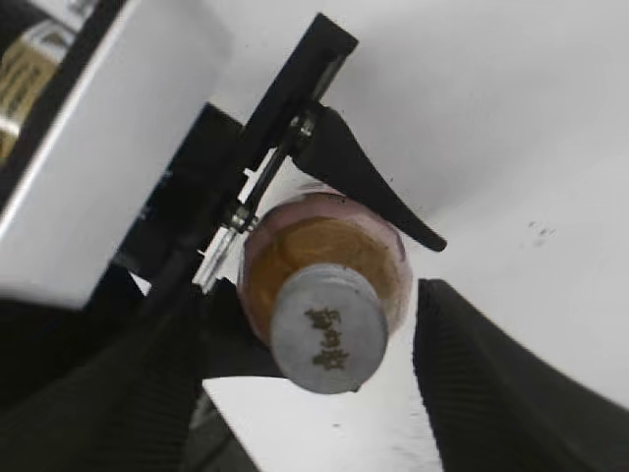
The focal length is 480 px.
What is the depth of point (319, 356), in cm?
11.9
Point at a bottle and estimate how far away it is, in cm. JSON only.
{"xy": [324, 280], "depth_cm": 12.0}
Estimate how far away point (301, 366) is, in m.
0.120
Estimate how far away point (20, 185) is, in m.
0.091
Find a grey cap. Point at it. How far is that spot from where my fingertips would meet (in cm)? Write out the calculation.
Where the fingertips would meet: pixel (312, 319), depth ≈ 12.1 cm
Grey cap: pixel (328, 324), depth ≈ 11.9 cm
Forward = object depth − fingertip depth = 11.9 − 12.1 = -0.2 cm
Right of the fingertips ≈ 0.4 cm
Down from the fingertips ≈ 0.1 cm
Total distance = √(forward² + right² + down²) = √((-0.2)² + 0.4² + 0.1²) = 0.5 cm
